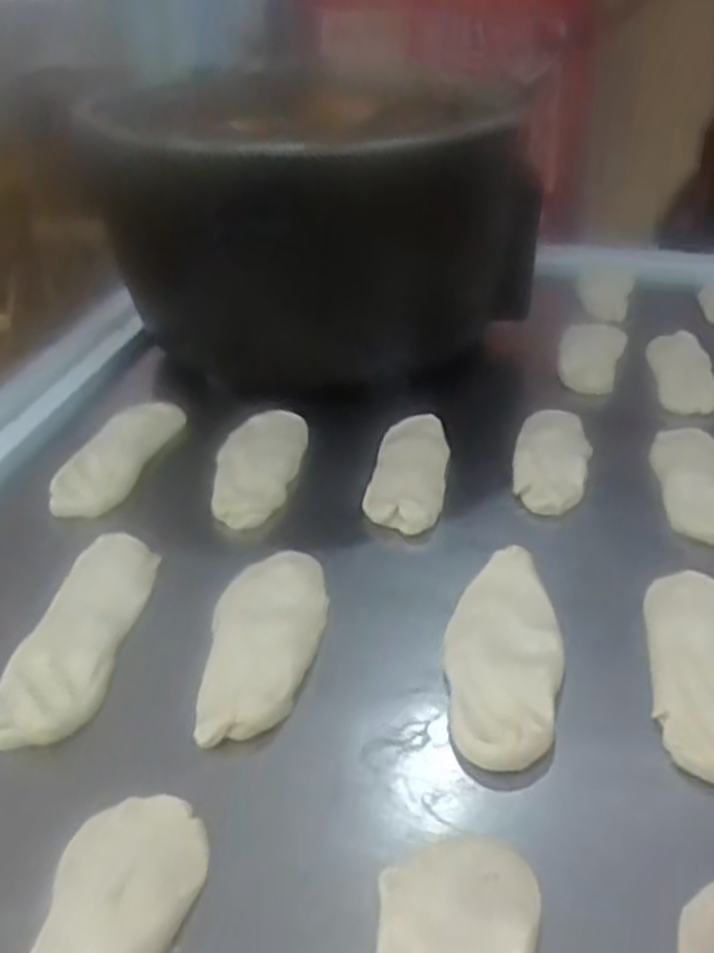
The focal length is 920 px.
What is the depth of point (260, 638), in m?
0.54
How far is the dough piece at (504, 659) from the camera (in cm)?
55.1
